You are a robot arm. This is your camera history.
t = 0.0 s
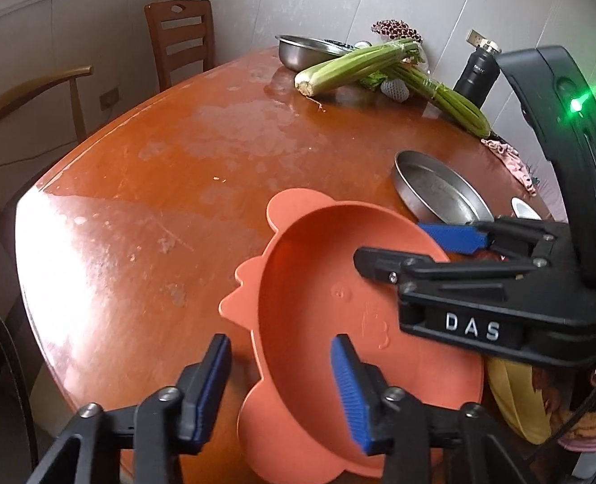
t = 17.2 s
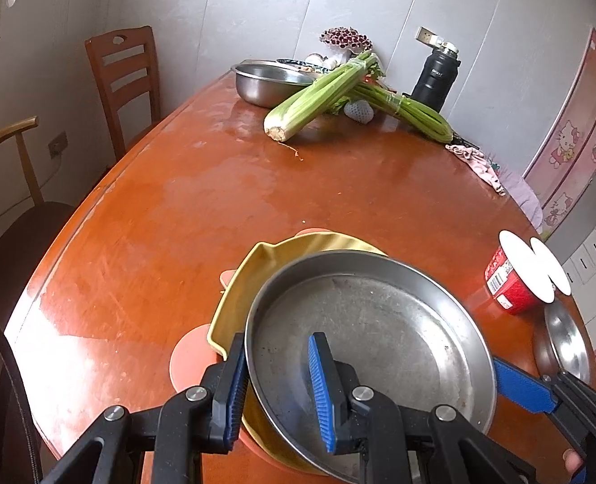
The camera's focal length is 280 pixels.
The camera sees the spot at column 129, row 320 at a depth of 15.0 cm.
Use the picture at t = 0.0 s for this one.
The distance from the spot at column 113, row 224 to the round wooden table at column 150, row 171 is 6.1 cm.
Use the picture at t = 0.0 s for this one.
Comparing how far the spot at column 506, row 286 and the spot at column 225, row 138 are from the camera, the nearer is the spot at column 506, row 286.
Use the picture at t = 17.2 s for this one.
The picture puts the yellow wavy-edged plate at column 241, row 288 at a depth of 14.4 cm.
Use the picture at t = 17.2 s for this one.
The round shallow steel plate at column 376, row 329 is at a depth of 14.5 cm.
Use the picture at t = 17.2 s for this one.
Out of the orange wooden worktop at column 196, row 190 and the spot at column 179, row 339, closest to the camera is the spot at column 179, row 339.
